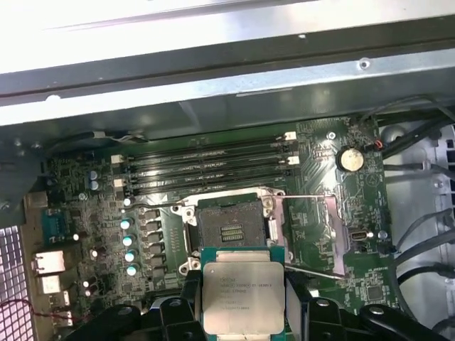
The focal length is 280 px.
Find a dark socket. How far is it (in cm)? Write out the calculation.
Pixel: (231, 227)
Edge pixels: (199, 229), (264, 222)
Size in pixels = sqrt((264 - 199)^2 + (229 - 222)^2) = 65 px
Physical size ≈ 5.8 cm
Distance = focal length * physical size / size in pixels = 280 * 5.8 / 65 = 25.0 cm
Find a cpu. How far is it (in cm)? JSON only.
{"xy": [242, 294], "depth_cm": 14.8}
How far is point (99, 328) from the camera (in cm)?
9.4
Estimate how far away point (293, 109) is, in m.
0.205
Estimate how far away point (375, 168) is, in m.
0.255
